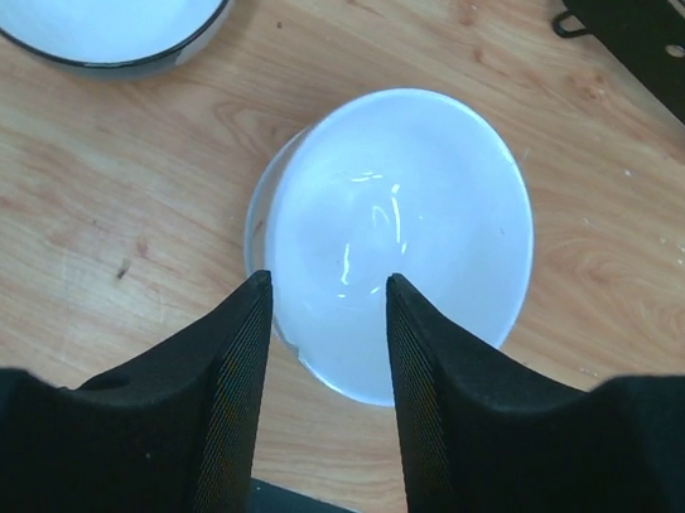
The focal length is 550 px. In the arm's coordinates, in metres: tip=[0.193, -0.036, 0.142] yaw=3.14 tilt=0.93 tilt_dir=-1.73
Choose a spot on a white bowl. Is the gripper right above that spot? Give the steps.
White bowl: pixel (391, 192)
Where the gripper would land: (288, 267)
Error right in the image ≈ 0.045 m
Error up in the image ≈ 0.033 m
Image right, in the arm's axes = (cos(yaw), sin(yaw)) = (cos(3.14), sin(3.14)) = (-1.000, 0.002)
Image up, in the arm's axes = (-sin(yaw), cos(yaw)) = (-0.002, -1.000)
Move = error right * image right + error up * image up = 0.045 * (-1.000, 0.002) + 0.033 * (-0.002, -1.000) = (-0.045, -0.033) m
New position = tip + move = (0.193, -0.036) + (-0.045, -0.033) = (0.148, -0.069) m
Distance to move = sqrt((-0.045)^2 + (-0.033)^2) = 0.056 m
Lined up (within 0.02 m)? 0.056 >= 0.02, so no
